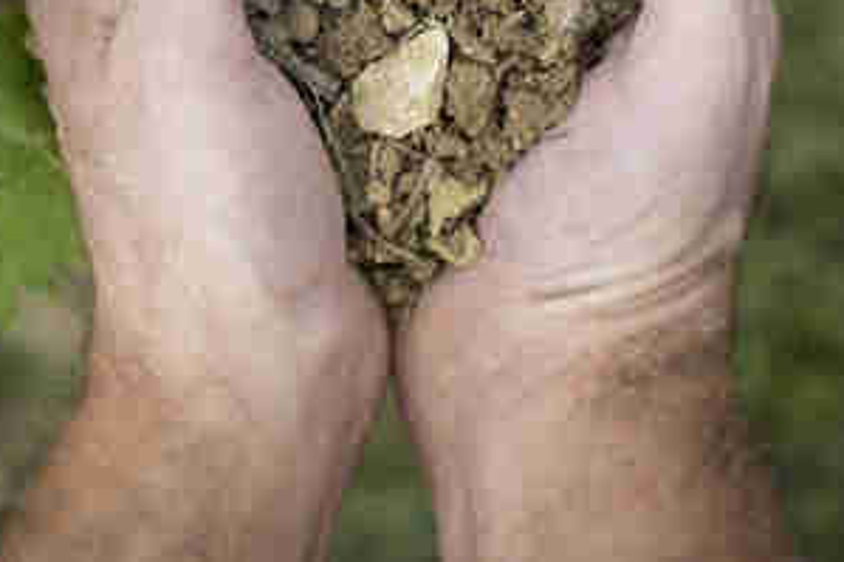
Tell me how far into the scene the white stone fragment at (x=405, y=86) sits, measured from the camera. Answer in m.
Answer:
Somewhere near 0.395 m.
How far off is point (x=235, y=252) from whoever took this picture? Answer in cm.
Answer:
The depth is 39.6 cm.
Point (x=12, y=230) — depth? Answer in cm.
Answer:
Estimated at 41.2 cm.
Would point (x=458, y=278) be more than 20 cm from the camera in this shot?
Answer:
Yes.
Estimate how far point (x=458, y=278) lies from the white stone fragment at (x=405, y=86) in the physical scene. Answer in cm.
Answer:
Roughly 5.5 cm.
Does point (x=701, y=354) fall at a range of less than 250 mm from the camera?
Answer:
No.
